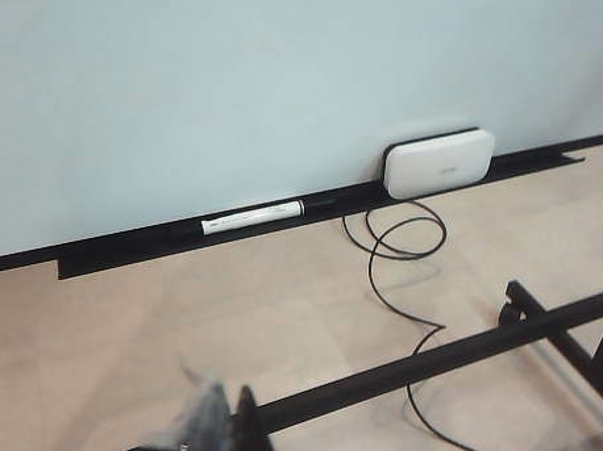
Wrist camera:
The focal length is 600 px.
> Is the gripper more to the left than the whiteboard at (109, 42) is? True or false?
False.
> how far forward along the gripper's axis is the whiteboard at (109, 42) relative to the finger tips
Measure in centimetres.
It's 39.6 centimetres.
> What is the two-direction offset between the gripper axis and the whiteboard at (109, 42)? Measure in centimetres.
It's 13.4 centimetres to the left and 6.3 centimetres down.
